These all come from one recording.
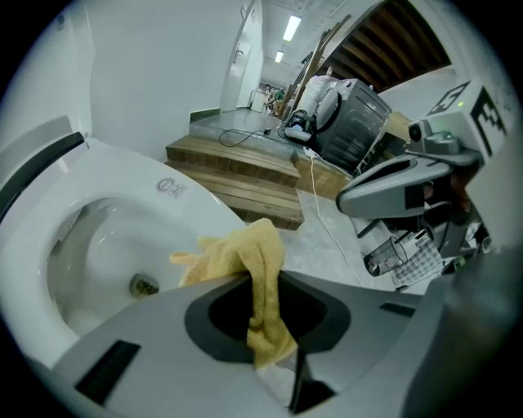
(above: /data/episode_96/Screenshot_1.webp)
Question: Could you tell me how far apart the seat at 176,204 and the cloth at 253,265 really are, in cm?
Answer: 12.9 cm.

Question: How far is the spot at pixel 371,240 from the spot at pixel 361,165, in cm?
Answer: 80.7 cm.

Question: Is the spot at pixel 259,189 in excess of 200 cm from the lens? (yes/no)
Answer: No.

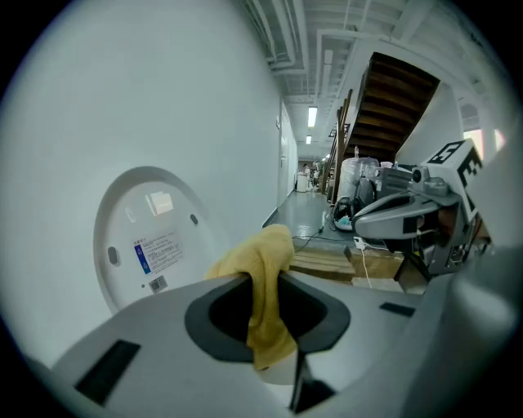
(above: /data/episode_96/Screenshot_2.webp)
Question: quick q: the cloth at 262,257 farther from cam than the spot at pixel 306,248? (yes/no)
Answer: No.

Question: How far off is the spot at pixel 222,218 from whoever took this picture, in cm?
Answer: 70.4 cm.

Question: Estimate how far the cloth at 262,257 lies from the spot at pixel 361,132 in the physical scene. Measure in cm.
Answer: 287.9 cm.

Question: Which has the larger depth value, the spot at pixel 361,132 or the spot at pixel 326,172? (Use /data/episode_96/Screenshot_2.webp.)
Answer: The spot at pixel 326,172.

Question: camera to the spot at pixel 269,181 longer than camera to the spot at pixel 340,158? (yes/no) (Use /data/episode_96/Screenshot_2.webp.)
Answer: No.

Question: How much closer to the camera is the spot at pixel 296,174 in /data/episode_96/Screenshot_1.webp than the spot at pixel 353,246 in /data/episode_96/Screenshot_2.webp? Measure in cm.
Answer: 19.8 cm.

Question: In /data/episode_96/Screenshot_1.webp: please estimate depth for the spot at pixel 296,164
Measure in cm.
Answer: 97.8 cm.

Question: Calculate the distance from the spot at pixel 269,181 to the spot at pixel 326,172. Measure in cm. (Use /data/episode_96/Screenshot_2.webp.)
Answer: 260.5 cm.

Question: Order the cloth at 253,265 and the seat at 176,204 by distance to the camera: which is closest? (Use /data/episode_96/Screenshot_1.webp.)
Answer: The cloth.

